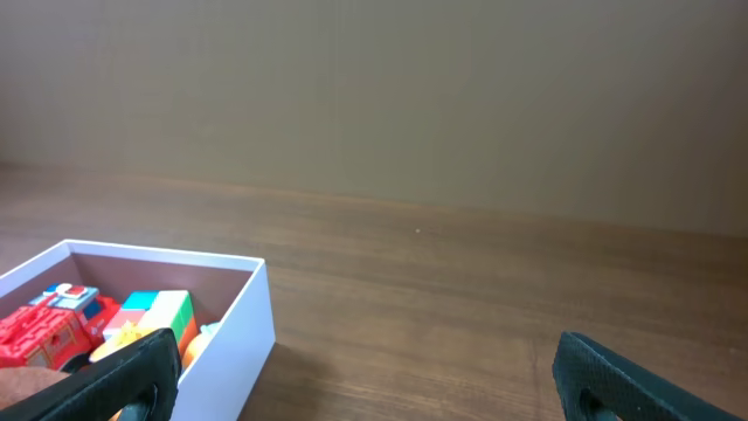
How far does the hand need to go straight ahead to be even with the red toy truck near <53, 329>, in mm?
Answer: 136 mm
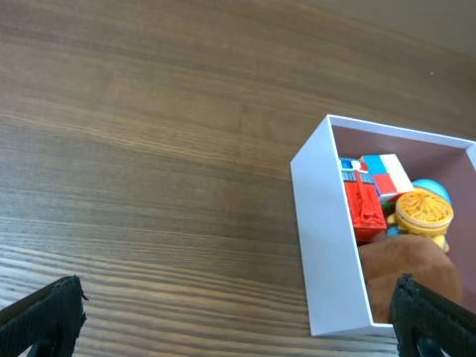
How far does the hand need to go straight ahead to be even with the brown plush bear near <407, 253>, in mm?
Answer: 154 mm
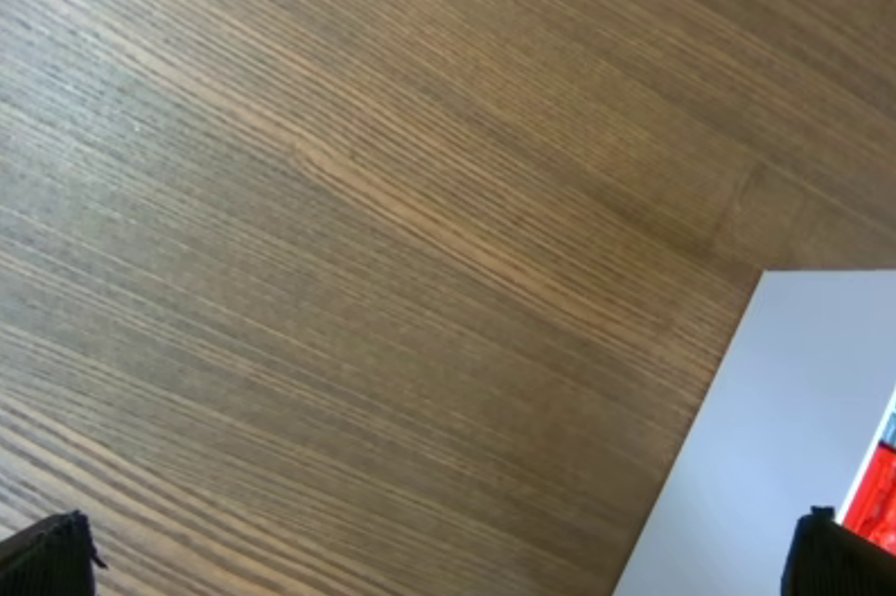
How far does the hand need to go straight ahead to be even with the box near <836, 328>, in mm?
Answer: 149 mm
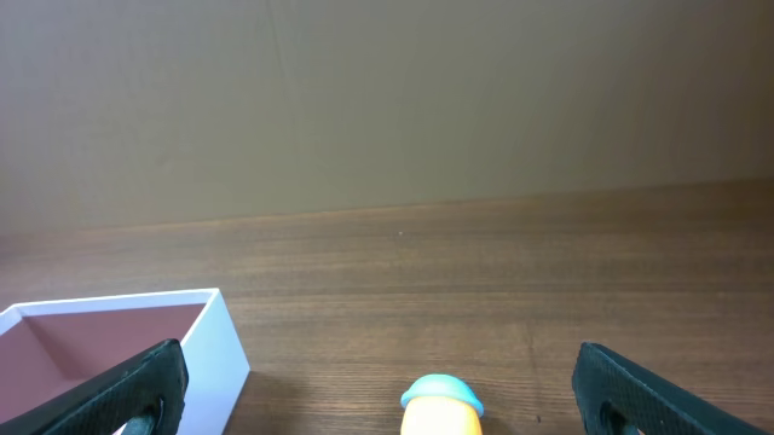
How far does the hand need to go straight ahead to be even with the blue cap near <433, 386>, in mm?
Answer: 117 mm
